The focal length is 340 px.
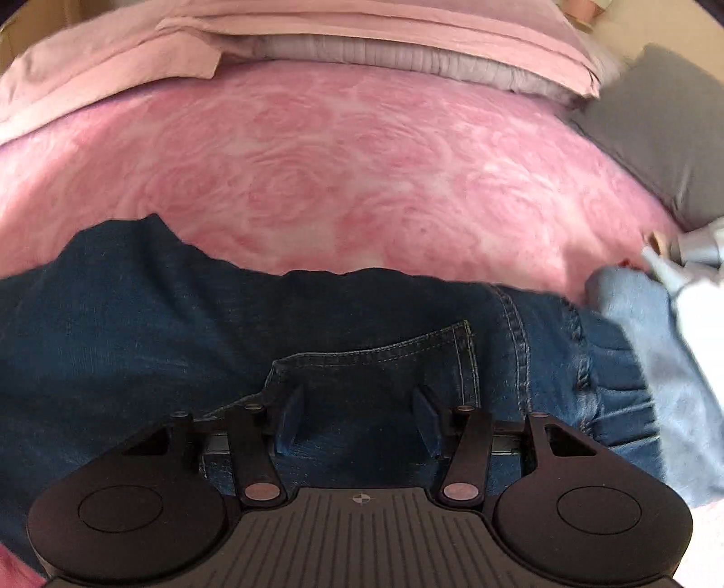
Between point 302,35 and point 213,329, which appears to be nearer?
point 213,329

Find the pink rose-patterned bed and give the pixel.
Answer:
(363,181)

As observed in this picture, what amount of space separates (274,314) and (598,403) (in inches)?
6.43

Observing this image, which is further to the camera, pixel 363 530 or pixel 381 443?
pixel 381 443

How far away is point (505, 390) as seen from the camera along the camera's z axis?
139 mm

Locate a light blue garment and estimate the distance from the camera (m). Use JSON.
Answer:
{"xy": [646, 326], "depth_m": 0.171}

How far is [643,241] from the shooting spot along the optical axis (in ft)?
0.862

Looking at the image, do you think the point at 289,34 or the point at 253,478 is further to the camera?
the point at 289,34

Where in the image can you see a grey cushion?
[665,127]

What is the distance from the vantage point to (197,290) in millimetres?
149

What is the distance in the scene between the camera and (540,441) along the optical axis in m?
0.072

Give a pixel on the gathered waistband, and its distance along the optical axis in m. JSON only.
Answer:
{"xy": [602, 362], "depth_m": 0.153}

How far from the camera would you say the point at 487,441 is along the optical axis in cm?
7.6

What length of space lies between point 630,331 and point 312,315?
19.9 centimetres

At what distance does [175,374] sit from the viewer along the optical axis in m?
0.130

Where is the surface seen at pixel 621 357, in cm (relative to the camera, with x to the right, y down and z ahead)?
(15.0, 2.5, 15.4)

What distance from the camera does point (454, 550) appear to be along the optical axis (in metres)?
0.043

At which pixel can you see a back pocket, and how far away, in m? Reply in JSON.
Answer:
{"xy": [383, 365], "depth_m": 0.140}

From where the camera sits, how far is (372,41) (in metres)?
0.404

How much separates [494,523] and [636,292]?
0.714 ft

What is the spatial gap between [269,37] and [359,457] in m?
0.575

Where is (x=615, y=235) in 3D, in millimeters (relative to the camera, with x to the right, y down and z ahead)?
(253, -79, 265)
